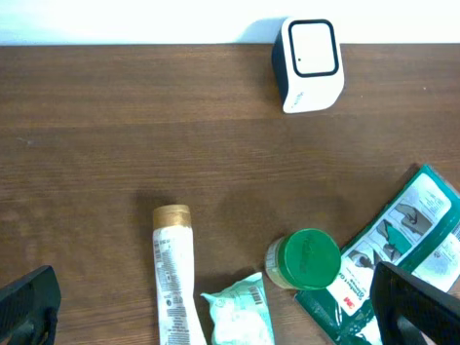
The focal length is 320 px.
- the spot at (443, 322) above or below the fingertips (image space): Below
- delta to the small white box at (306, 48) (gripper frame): Right 13 cm, then up 3 cm, then forward 42 cm
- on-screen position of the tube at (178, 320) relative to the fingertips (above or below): Below
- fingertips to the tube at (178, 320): 29 cm
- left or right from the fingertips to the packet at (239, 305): Right
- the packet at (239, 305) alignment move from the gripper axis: Right 3 cm, then down 23 cm
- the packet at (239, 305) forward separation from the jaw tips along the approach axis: 19 cm
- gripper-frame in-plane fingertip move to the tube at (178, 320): Left 4 cm, then down 23 cm
